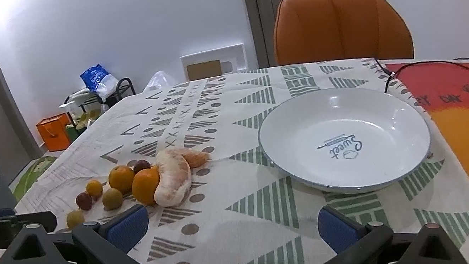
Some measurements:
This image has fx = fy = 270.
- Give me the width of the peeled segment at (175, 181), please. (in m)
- Approx. 0.038 m.
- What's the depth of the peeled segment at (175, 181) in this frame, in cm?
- Approx. 29.8 cm.
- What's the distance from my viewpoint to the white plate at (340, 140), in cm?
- Approx. 31.8 cm.
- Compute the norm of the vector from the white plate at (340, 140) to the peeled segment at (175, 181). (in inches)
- Approx. 8.2 in.
